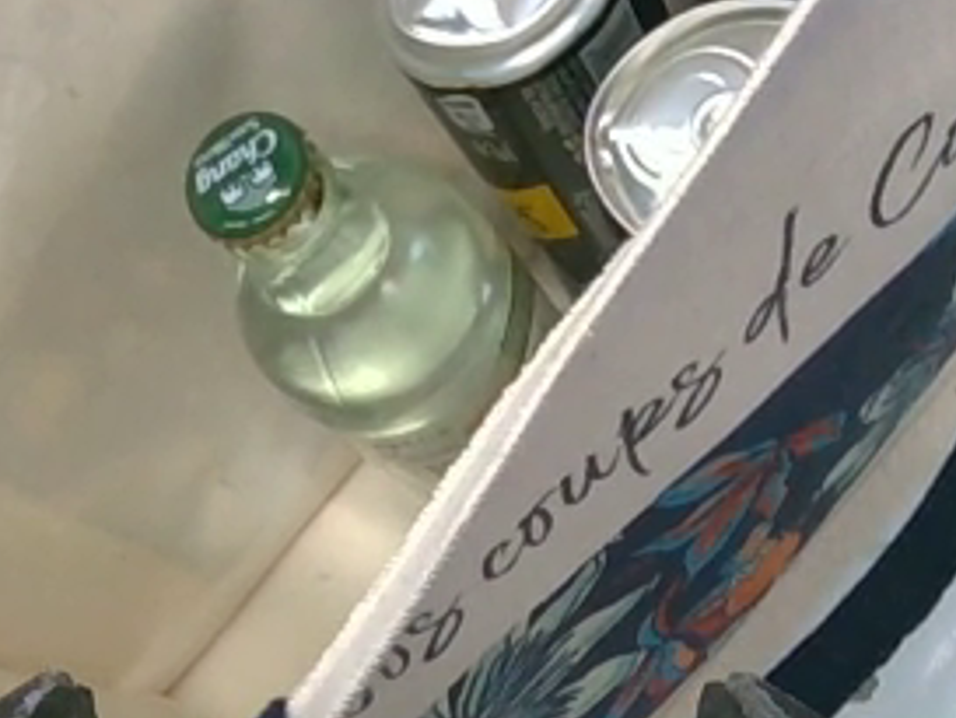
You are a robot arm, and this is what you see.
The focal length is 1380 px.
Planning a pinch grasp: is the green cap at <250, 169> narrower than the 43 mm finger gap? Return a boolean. True
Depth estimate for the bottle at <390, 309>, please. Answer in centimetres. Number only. 30.0
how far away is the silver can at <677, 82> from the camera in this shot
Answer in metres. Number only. 0.263
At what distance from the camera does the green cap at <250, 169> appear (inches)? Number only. 10.6
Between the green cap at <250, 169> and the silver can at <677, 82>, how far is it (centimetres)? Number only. 8.4
